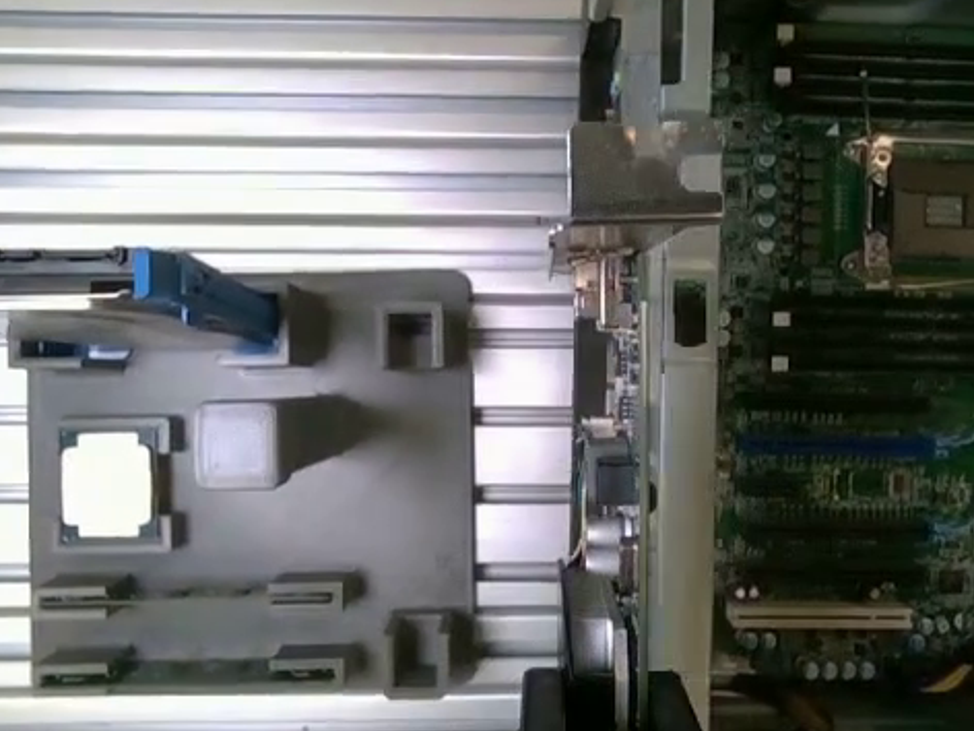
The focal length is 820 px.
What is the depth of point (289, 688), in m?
0.386
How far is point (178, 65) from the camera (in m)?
0.412
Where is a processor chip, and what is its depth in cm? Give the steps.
Pixel: (946, 199)
Edges: (946, 162), (946, 259)
Size in the image = 259 - 162 = 97 px
True size ≈ 4.8 cm
Depth = focal length * true size / size in the image = 820 * 4.8 / 97 = 40.6 cm
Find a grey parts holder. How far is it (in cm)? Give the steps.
Pixel: (327, 537)
Edges: (31, 484), (471, 484)
Size in the image = 471 - 31 = 440 px
True size ≈ 21.8 cm
Depth = focal length * true size / size in the image = 820 * 21.8 / 440 = 40.6 cm
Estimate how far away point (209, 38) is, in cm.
41.2
